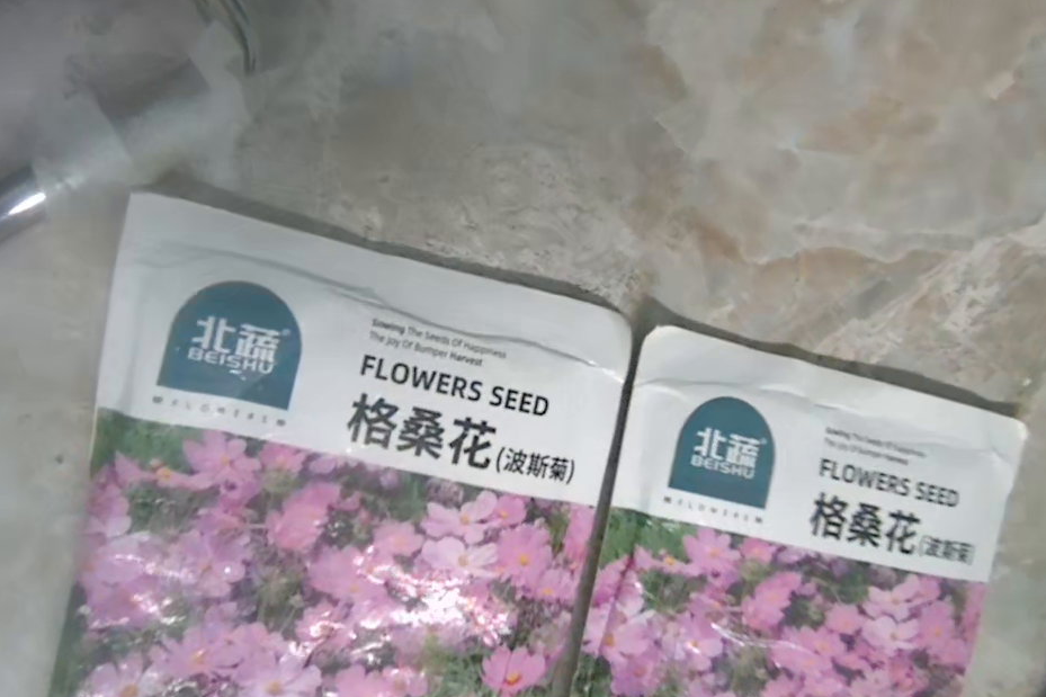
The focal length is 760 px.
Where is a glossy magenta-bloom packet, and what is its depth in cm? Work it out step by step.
Position in the image: (349, 456)
Opposite edges: (77, 586), (552, 693)
Size in pixels = √((552 - 77)² + (693 - 586)²) = 487 px
True size ≈ 10.8 cm
Distance from the camera = focal length · true size / size in pixels = 760 · 10.8 / 487 = 16.9 cm
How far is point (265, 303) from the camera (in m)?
0.164
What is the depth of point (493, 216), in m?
0.178
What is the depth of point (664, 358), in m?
0.186
